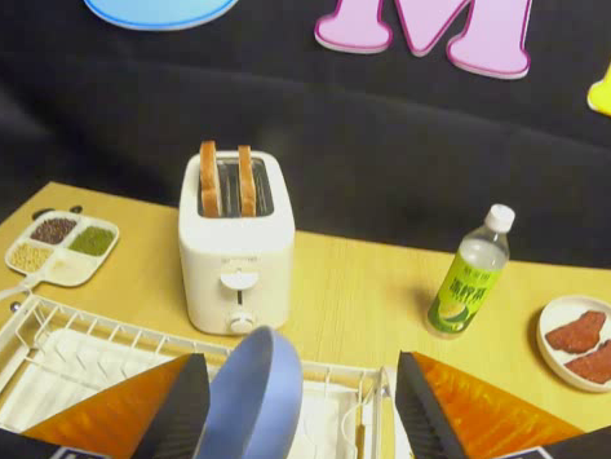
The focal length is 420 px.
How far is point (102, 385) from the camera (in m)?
0.356
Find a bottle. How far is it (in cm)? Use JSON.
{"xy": [485, 248], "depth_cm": 43.7}
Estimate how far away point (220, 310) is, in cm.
43.0
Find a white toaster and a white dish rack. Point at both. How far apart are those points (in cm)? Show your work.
White toaster: at (237, 248), depth ≈ 39.4 cm
White dish rack: at (65, 352), depth ≈ 37.9 cm
Difference across the image ≈ 24.8 cm
Depth difference = 39.4 - 37.9 = 1.5 cm
Straight-line distance = √(difference across the image² + depth difference²) = √(24.8² + 1.5²) = 24.8 cm
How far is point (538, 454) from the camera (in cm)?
6.4
